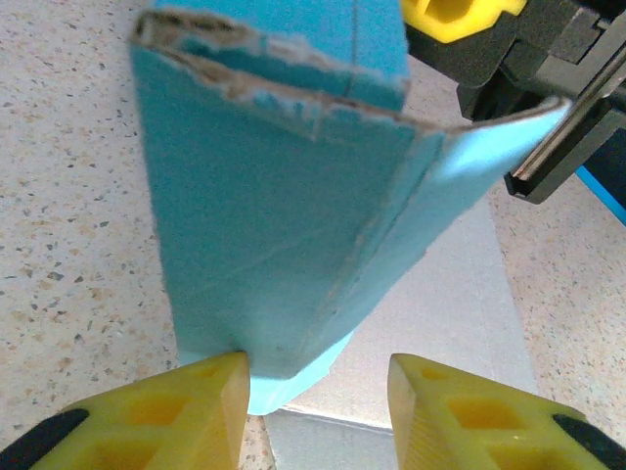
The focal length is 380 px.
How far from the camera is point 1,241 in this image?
0.14 m

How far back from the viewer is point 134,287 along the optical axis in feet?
0.49

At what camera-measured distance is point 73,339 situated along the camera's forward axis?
0.13 m

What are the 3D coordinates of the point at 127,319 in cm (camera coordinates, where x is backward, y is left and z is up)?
(-14.3, 7.0, -3.2)

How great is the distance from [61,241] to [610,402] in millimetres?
322

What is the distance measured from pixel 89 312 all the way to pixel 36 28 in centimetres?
16.0

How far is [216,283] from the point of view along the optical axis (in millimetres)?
61

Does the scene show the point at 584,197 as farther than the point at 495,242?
Yes

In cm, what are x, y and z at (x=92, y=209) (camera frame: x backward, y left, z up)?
(-15.9, 9.3, 1.1)

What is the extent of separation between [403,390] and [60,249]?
136mm

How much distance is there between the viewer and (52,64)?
189 millimetres

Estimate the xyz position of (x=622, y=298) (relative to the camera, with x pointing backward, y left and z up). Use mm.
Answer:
(-325, -267, -55)

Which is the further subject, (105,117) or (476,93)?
(105,117)

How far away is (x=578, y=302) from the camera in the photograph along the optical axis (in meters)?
0.29

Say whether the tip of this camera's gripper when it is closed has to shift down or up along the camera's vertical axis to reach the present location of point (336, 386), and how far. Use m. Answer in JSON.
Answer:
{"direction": "down", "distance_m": 0.032}

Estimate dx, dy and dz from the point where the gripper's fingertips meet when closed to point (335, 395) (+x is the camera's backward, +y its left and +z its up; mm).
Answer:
(-70, -9, -35)

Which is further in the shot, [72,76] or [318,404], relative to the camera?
[72,76]

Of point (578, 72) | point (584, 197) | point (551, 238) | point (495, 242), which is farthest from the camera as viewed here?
point (584, 197)

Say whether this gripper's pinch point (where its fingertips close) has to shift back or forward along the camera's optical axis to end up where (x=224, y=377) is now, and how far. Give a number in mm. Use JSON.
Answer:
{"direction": "back", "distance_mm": 17}

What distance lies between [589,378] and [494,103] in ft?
0.72

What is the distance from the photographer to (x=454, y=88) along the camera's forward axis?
404 millimetres

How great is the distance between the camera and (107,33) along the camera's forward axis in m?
0.22

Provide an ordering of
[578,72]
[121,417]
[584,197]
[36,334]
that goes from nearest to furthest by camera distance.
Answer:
1. [121,417]
2. [578,72]
3. [36,334]
4. [584,197]

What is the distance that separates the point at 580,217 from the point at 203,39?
0.44 m

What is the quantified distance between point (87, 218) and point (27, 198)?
23 mm

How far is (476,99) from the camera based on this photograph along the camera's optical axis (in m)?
0.13

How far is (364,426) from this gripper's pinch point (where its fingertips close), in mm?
86
